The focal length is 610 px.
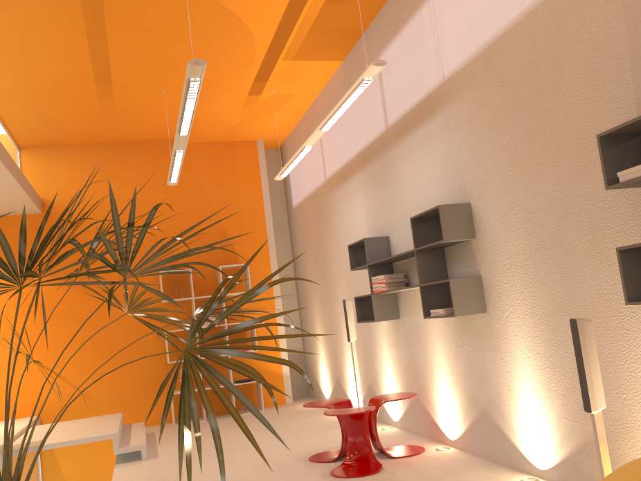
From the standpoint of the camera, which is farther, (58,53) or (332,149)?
(332,149)

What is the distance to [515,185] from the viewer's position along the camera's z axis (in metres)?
3.87

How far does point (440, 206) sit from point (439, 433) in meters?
2.04

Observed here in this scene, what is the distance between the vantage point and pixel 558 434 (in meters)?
3.65

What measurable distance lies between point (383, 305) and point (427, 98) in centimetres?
193

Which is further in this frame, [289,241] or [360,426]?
[289,241]

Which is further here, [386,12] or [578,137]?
[386,12]

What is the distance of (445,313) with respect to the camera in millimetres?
4368

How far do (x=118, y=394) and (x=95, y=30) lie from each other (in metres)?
4.76

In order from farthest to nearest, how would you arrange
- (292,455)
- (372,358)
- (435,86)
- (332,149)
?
(332,149)
(372,358)
(292,455)
(435,86)

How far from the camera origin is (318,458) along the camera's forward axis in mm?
5058

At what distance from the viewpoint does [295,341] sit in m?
9.31

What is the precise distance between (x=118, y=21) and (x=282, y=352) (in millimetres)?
5060

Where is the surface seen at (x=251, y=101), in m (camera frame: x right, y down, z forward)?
(-0.84, -1.69, 7.49)

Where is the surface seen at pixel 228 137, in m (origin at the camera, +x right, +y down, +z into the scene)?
(-1.32, -1.47, 8.80)

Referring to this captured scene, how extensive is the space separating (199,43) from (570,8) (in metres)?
3.60

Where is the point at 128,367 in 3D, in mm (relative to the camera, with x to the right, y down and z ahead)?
(-2552, 1683, 8124)

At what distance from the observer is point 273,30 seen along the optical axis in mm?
5738

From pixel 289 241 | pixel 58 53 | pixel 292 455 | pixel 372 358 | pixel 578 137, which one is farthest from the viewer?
pixel 289 241

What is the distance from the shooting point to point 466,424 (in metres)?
4.69

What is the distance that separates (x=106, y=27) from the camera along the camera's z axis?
5.31 meters

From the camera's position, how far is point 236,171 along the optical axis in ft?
29.3

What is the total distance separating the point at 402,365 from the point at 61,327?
470cm
